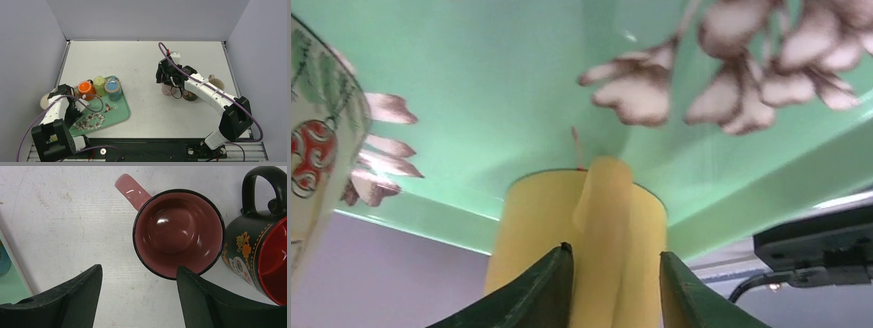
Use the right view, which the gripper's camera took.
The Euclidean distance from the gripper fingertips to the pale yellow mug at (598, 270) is 0.7 centimeters.
